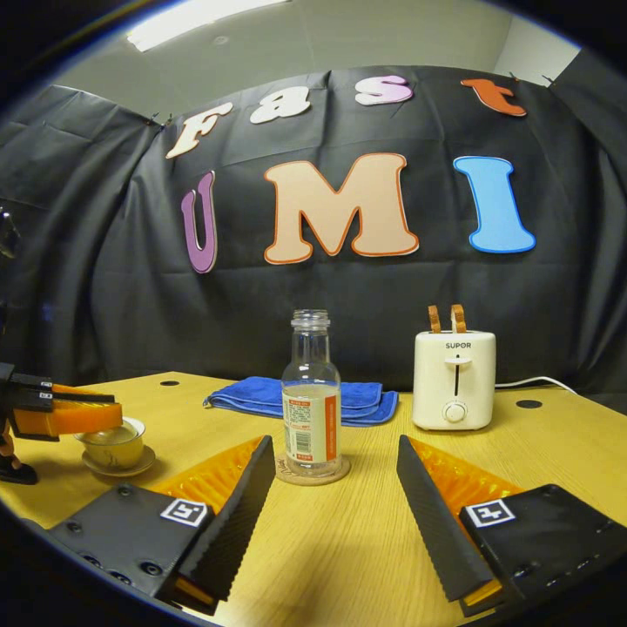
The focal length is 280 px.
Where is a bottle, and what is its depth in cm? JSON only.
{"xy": [312, 380], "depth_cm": 25.7}
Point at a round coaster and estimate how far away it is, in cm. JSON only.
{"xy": [285, 475], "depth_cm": 25.6}
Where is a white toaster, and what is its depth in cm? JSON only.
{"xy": [455, 355], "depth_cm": 36.1}
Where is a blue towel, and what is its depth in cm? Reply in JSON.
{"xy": [254, 394], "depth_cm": 52.5}
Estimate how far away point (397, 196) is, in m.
0.588
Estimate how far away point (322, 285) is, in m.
0.649
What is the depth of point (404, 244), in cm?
59.4
